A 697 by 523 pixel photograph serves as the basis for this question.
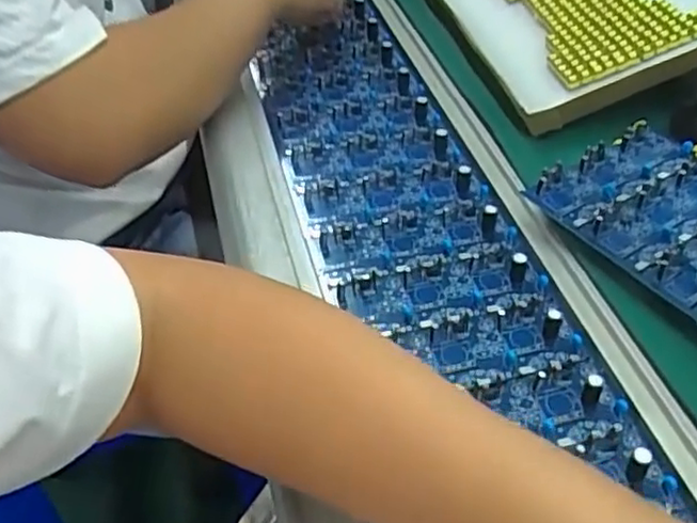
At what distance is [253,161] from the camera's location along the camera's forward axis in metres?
0.501

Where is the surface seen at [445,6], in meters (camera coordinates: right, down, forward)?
(0.087, -0.224, 0.630)

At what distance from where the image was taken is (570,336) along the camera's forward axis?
388 millimetres

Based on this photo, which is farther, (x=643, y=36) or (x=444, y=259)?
(x=643, y=36)

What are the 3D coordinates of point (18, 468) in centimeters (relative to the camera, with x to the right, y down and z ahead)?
(-11.1, 7.1, 26.3)

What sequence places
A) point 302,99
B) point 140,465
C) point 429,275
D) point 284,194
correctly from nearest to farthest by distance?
1. point 429,275
2. point 284,194
3. point 302,99
4. point 140,465

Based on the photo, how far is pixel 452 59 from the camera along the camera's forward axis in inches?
22.81

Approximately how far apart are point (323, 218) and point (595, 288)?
17.8cm

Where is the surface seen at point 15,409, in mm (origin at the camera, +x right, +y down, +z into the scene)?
(-105, 48, 248)

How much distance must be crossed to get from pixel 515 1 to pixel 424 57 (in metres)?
0.089

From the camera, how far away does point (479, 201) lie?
1.537 ft

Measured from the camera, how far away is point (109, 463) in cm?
109.9

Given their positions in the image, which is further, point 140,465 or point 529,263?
point 140,465

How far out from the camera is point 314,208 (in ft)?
1.577

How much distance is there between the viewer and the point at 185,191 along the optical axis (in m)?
0.706

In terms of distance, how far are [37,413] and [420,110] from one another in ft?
1.201

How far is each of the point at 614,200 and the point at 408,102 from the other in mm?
188

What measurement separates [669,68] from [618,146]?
0.082 metres

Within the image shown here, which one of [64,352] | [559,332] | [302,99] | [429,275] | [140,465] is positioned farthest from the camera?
[140,465]

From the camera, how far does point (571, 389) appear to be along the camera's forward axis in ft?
1.200

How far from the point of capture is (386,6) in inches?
25.49

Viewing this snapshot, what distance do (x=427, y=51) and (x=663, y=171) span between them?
239mm

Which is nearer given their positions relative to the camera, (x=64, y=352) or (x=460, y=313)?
(x=64, y=352)
